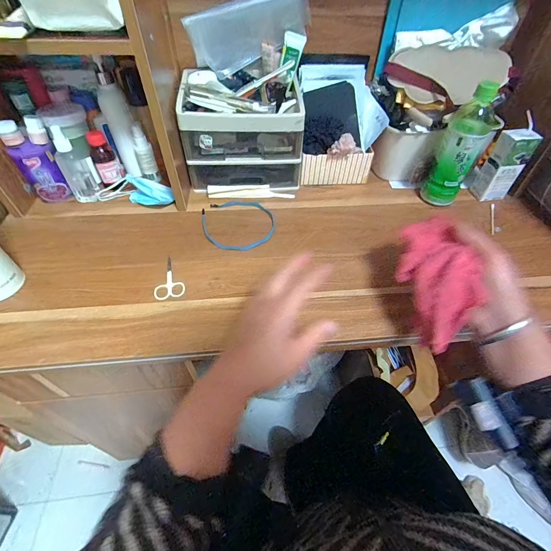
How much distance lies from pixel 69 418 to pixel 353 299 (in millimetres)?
580

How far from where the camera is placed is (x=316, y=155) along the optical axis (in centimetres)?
58.5

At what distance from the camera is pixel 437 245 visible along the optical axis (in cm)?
36.2

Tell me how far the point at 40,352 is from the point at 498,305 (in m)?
0.538

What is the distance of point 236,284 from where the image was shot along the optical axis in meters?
0.465

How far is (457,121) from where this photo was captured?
52.9 cm

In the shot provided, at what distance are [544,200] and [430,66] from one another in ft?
1.071

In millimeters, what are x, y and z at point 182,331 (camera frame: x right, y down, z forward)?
(-122, 74, 418)

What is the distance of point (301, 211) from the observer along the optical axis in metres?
0.582

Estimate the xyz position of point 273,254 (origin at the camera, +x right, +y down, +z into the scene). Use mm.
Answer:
(-2, -35, 507)

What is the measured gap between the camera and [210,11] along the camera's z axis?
47.5 cm

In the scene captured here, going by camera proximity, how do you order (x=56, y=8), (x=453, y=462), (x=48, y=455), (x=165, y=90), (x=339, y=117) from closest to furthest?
(x=56, y=8)
(x=165, y=90)
(x=339, y=117)
(x=453, y=462)
(x=48, y=455)

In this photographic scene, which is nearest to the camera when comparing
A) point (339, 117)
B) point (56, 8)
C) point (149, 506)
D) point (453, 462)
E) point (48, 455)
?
point (149, 506)

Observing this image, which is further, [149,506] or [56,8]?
[56,8]

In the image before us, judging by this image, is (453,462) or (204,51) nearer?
(204,51)

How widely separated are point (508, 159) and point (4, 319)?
0.835 meters

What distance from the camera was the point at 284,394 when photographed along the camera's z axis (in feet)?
2.923

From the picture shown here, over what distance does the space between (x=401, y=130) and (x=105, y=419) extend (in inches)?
31.90

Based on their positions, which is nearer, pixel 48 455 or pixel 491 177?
pixel 491 177

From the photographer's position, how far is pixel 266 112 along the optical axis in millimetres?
519

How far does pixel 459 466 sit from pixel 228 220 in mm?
854

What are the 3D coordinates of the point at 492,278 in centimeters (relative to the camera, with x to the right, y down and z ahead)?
(23.4, 0.2, 32.6)

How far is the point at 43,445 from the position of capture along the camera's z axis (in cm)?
96.1
